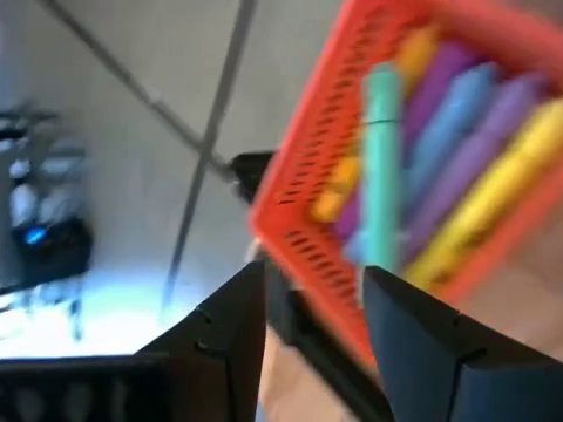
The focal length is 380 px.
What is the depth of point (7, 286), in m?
2.697
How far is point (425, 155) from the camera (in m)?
0.190
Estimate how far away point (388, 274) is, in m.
0.097
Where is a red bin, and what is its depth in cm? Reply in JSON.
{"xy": [468, 152], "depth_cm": 17.8}
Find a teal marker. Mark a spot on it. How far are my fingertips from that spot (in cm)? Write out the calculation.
Where the fingertips would meet: pixel (318, 280), depth ≈ 11.0 cm
Teal marker: pixel (380, 164), depth ≈ 18.4 cm
Forward = object depth - fingertip depth = 18.4 - 11.0 = 7.4 cm
Right of the fingertips ≈ 3.7 cm
Down from the fingertips ≈ -4.3 cm
Distance = sqrt(forward^2 + right^2 + down^2) = sqrt(7.4^2 + 3.7^2 + (-4.3)^2) = 9.3 cm
